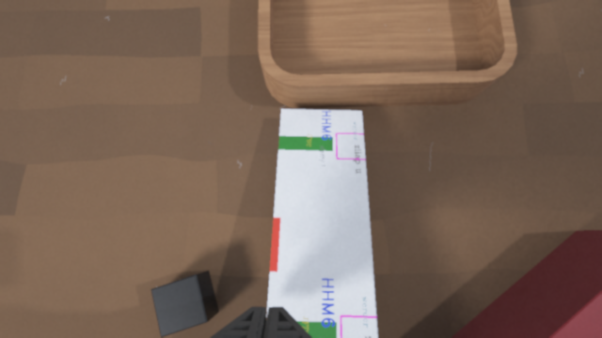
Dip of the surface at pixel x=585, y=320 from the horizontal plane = 0°
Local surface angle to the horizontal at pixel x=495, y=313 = 90°
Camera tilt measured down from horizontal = 78°
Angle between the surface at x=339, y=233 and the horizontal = 15°
